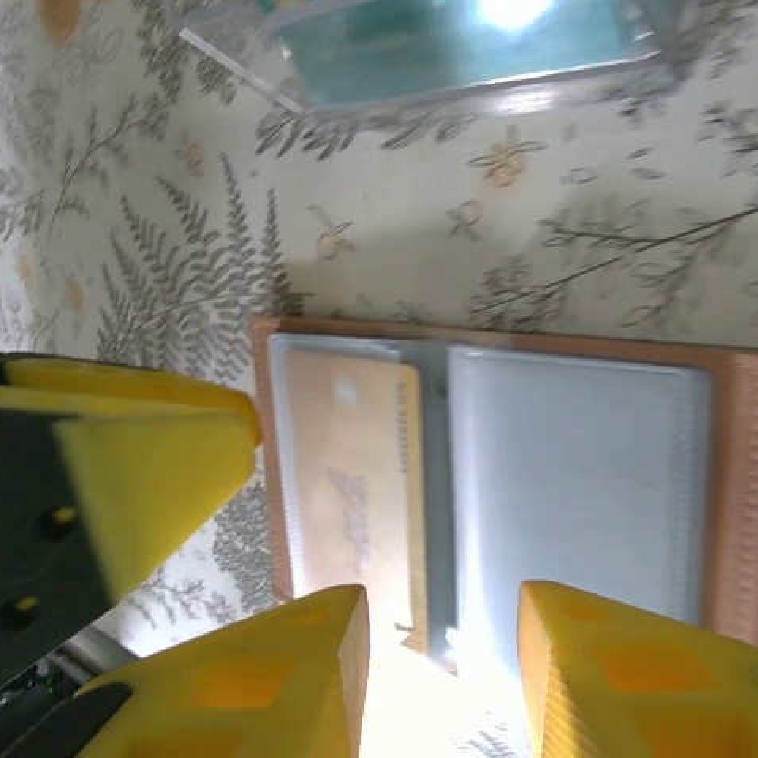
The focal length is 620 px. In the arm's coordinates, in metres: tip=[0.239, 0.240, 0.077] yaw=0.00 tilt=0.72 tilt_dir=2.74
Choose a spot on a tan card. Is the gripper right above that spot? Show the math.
Tan card: at (350, 458)
Where the gripper would land: (600, 502)
Offset right in the image ≈ -0.076 m
Offset up in the image ≈ -0.003 m
Image right, in the arm's axes = (cos(yaw), sin(yaw)) = (cos(0.00), sin(0.00)) = (1.000, 0.000)
Image up, in the arm's axes = (-sin(yaw), cos(yaw)) = (0.000, 1.000)
Move = offset right · image right + offset up · image up = -0.076 · (1.000, 0.000) + (-0.003) · (0.000, 1.000) = (-0.076, -0.003) m
New position = tip + move = (0.239, 0.240) + (-0.076, -0.003) = (0.163, 0.237) m
Length of the move = √((-0.076)² + (-0.003)²) = 0.076 m
Lined up (within 0.02 m)? 0.076 ≥ 0.02, so no
